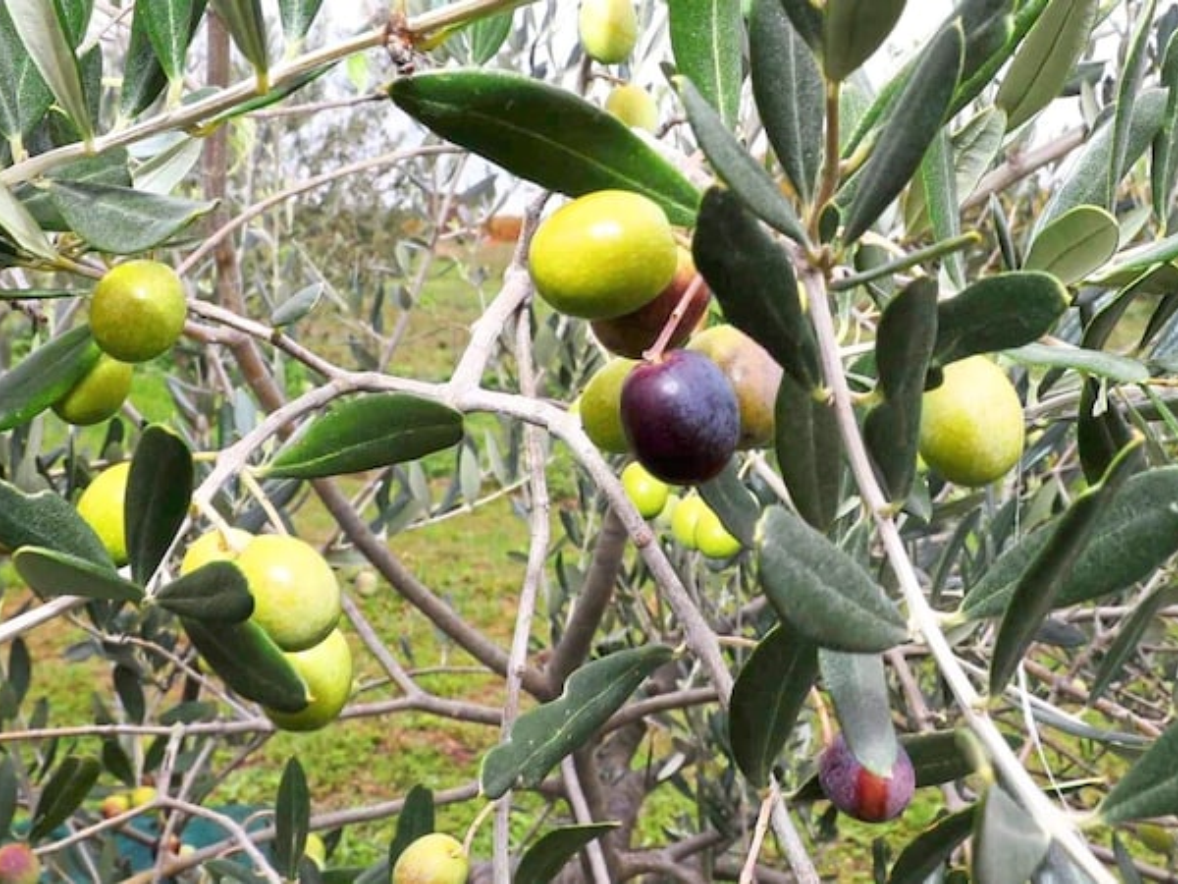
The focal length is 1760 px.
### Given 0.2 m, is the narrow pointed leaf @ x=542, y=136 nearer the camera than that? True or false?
False

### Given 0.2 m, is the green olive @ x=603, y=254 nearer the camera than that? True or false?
False

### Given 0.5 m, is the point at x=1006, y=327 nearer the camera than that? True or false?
True

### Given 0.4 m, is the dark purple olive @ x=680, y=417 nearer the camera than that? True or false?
True

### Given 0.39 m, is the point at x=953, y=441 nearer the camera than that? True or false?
True

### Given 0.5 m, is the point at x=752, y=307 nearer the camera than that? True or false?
True

